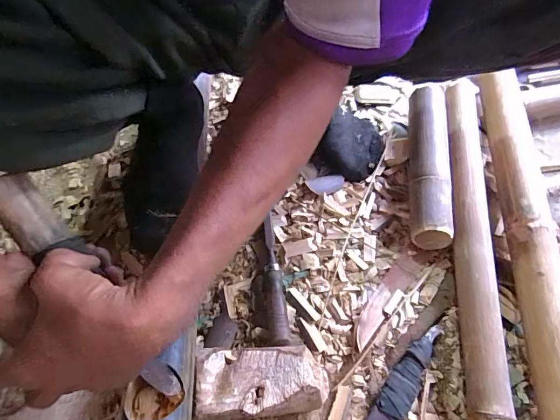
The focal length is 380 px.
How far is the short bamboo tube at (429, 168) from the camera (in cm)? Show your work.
Edges: (427, 85), (433, 251)
Physical size ≈ 24.9 cm
Size in the image = √((433 - 427)² + (251 - 85)²) = 166 px
Depth = focal length · physical size / size in the image = 380 · 24.9 / 166 = 57.0 cm
